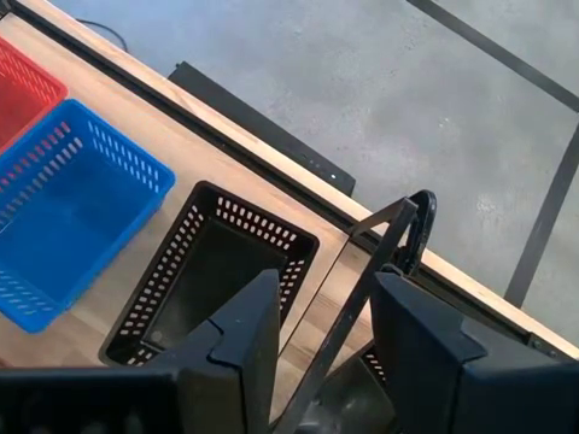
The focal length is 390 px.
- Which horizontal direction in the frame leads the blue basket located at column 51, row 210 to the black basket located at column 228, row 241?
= right
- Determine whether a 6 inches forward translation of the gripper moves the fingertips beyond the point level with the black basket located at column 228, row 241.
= Nope
